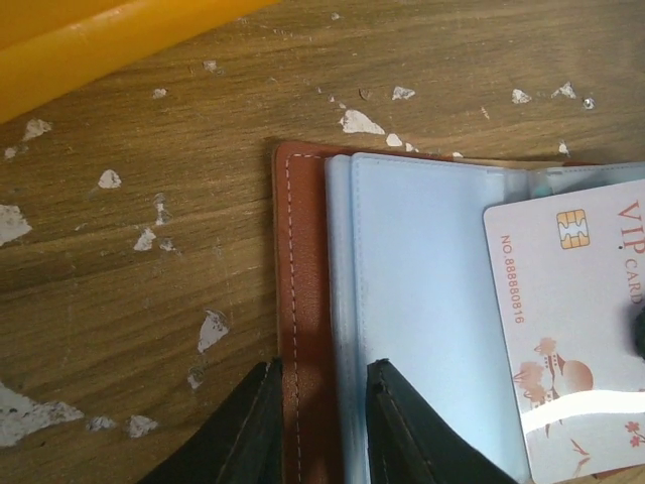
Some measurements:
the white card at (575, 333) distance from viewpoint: 11.7 cm
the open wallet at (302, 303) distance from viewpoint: 10.0 cm
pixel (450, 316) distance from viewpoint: 11.1 cm
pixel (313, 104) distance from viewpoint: 11.1 cm
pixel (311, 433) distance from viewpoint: 9.7 cm
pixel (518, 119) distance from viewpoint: 13.8 cm
